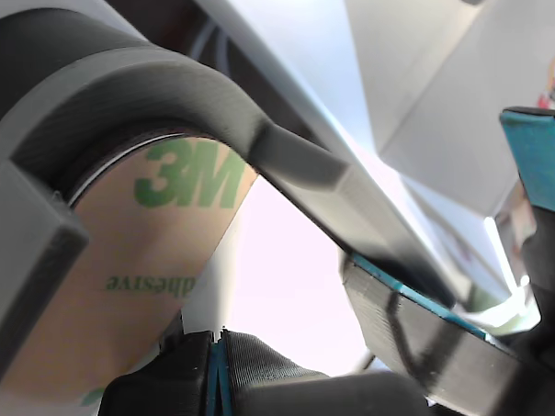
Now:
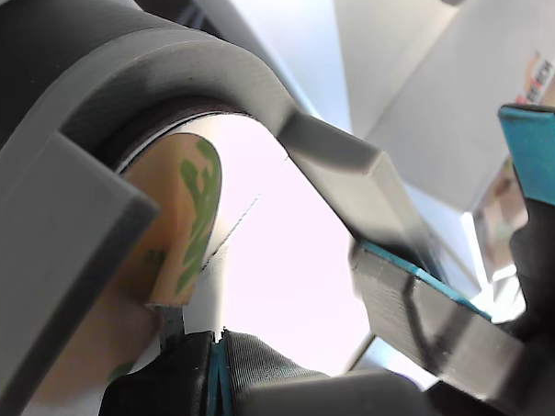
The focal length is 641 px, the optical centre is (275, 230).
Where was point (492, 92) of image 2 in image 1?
[514, 93]
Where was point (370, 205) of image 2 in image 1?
[348, 220]
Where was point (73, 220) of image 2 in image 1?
[14, 248]
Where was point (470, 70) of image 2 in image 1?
[492, 70]
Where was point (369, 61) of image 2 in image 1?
[388, 63]
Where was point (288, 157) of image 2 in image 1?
[259, 174]
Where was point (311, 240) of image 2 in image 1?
[293, 255]
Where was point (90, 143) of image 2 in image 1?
[44, 169]
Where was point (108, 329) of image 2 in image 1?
[74, 347]
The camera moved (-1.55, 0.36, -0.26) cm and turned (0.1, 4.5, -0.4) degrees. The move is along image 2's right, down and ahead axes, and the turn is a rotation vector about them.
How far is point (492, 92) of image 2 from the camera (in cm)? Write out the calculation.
In image 1: (514, 93)
Lens distortion: too large to triangulate
Estimated depth ≈ 33.5 cm
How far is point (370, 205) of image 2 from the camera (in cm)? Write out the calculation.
In image 1: (348, 220)
Lens distortion: small
Corrected for the turn = (348, 220) rotated by (-0.1, -4.5, 0.4) degrees = (297, 222)
Shift in x = 297 - 370 = -73 px
Pixels from centre = 297 - 275 = 22 px
Depth = (focal length * move right - pixels from centre * move ahead) / shift = (641 * (-1.55) - 22 * (-0.26)) / (-73) = (-993.55 - (-5.72)) / (-73) = -987.83 / (-73) = 13.5 cm
